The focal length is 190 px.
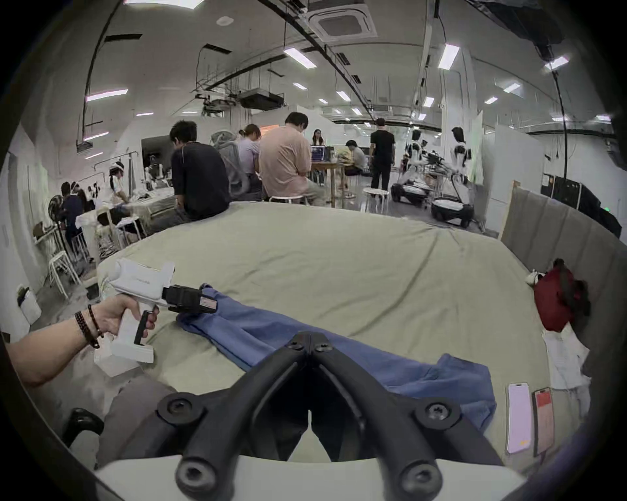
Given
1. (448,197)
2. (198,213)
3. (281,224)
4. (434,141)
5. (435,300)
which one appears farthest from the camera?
(434,141)

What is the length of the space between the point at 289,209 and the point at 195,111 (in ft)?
25.07

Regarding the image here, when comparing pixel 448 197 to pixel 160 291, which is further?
pixel 448 197

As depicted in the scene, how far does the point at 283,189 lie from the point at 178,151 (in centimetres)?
92.3

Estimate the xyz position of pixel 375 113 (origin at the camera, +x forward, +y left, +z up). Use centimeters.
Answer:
(626.0, -264.0, 588.4)

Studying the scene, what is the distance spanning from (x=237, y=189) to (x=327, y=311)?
1776 millimetres

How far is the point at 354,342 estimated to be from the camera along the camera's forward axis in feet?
0.87

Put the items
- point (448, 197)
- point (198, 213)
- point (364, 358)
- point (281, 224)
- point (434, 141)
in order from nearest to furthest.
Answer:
point (364, 358), point (281, 224), point (198, 213), point (448, 197), point (434, 141)

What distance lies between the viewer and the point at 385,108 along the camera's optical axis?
5.94m

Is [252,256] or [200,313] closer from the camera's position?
[200,313]

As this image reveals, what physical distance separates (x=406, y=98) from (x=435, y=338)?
8710 mm

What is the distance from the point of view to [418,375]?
218 millimetres

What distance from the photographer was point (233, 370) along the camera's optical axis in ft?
0.84

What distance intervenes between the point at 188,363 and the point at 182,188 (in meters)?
1.03

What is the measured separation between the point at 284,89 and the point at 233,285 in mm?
8052

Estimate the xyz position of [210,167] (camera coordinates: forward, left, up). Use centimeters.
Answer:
(98.1, 65.2, 52.8)

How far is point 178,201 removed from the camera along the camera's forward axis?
3.140 ft

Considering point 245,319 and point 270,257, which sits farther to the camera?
point 270,257

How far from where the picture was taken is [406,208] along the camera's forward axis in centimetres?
306.4

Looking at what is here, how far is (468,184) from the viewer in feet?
7.03

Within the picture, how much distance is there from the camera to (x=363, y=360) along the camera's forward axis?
251 mm

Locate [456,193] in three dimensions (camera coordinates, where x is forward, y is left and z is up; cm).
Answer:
(243.3, -240.7, 96.4)

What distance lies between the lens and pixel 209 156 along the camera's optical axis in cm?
96.7
